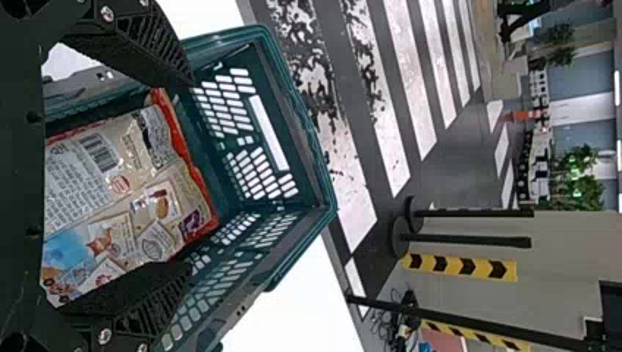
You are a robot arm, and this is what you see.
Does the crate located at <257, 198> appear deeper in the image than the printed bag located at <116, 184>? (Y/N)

Y

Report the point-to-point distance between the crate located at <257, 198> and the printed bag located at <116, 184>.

~6.7 in

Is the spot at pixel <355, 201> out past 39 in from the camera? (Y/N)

Y

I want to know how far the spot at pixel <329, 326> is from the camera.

~22.7 in

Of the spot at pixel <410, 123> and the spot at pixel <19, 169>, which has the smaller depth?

the spot at pixel <19, 169>

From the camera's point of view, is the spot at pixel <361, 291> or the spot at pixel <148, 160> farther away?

the spot at pixel <361, 291>

